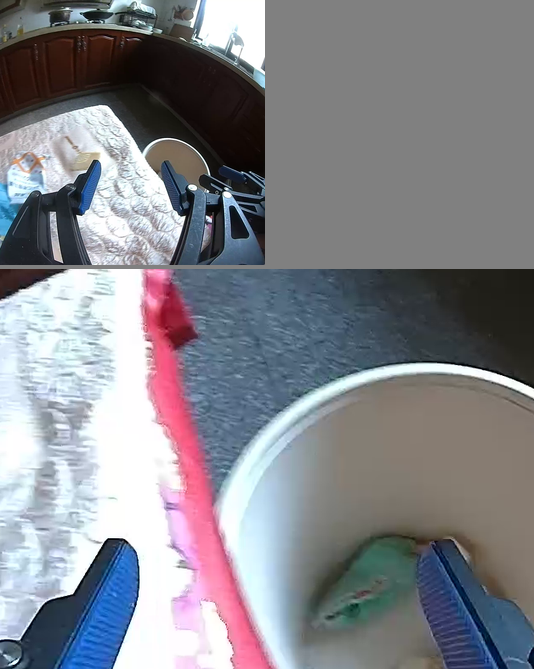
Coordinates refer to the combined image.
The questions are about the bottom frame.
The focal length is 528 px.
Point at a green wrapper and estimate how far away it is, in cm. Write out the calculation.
Location: (365, 581)
Opposite edges: (326, 631), (417, 540)
Size in pixels = √((417 - 326)² + (631 - 540)²) = 129 px
Real size ≈ 12.9 cm
Distance from the camera = focal length · real size / size in pixels = 528 · 12.9 / 129 = 52.8 cm
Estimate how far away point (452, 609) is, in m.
0.092
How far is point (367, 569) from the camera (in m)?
0.500
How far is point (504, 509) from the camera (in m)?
0.414
